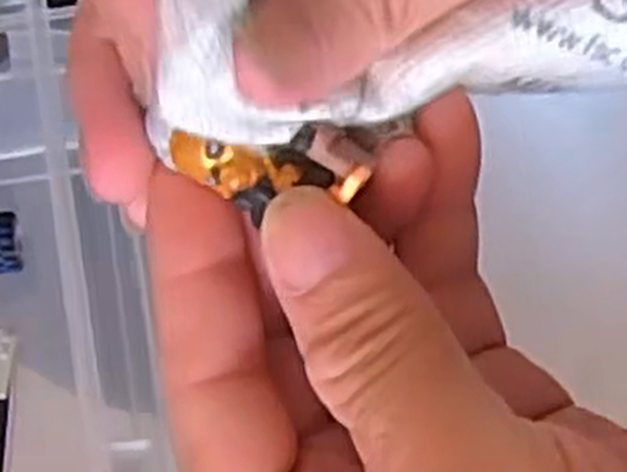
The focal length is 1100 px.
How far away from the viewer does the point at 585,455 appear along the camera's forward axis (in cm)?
17.8

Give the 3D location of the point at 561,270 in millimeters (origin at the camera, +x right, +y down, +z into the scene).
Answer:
(87, 12, 388)

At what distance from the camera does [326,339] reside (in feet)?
0.639

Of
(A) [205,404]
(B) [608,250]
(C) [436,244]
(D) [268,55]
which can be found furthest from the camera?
(B) [608,250]

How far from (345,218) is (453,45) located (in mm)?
39

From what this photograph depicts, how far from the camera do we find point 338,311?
195mm

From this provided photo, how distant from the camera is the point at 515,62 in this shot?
21.1 cm

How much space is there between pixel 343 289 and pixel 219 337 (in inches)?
1.16

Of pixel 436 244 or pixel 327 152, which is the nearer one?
pixel 327 152

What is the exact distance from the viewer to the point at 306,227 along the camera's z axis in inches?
7.87

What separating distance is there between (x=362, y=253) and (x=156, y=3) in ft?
0.183

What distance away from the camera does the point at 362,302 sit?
0.194 metres

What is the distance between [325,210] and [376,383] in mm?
34

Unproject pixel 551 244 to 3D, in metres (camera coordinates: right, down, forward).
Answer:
(0.084, 0.003, 0.389)

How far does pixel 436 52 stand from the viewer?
0.208m

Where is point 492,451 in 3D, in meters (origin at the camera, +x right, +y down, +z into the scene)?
(0.028, 0.034, 0.173)

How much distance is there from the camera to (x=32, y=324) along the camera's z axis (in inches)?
16.79

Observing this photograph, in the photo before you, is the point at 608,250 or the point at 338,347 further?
the point at 608,250

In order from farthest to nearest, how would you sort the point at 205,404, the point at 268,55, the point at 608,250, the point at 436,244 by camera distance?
the point at 608,250 > the point at 436,244 > the point at 205,404 > the point at 268,55

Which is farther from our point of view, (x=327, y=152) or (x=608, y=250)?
(x=608, y=250)

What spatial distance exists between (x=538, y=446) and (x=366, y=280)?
4.3 cm

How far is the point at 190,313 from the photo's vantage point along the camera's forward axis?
0.211 m
